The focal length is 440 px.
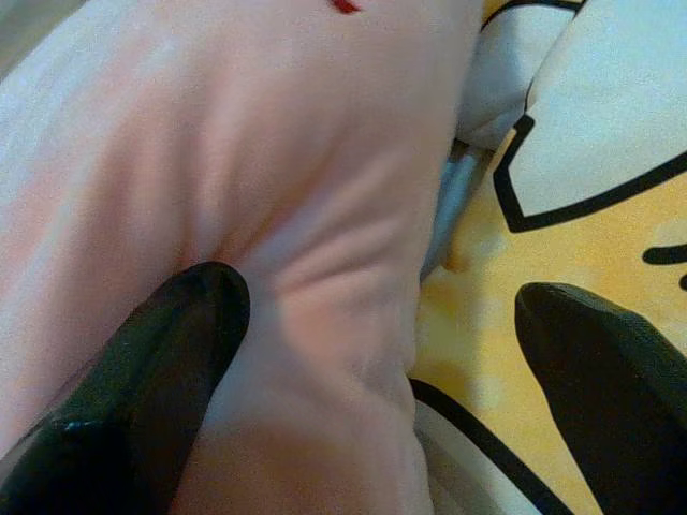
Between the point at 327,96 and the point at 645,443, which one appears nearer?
the point at 645,443

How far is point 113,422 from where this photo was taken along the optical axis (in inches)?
2.24

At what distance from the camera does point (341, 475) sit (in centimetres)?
9.3

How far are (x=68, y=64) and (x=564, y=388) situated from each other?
0.126m

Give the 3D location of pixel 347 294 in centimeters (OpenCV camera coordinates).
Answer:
(0.1, 1.0, 11.1)

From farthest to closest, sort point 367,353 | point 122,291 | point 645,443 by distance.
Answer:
point 367,353 > point 122,291 > point 645,443

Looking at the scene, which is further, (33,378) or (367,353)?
(367,353)

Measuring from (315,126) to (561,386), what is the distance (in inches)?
3.01

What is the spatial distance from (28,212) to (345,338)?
71 mm

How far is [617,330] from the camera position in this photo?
0.072 m

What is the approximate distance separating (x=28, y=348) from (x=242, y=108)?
0.059m

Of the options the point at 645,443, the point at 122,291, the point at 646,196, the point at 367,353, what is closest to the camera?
the point at 645,443

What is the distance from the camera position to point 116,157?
0.083 metres

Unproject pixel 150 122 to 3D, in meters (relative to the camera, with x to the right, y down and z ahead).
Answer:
(-0.038, -0.026, 0.085)

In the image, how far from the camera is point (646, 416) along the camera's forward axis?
0.209ft

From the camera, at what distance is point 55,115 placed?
8.9 cm

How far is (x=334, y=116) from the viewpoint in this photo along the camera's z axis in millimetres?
102

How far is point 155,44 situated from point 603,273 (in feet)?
0.474

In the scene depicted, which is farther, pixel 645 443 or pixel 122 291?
pixel 122 291

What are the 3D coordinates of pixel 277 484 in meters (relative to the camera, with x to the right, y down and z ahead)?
(-0.013, 0.047, 0.088)

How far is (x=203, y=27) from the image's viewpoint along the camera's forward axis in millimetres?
94

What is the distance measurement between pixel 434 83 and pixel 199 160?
0.238ft

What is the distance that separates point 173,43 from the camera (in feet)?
0.301
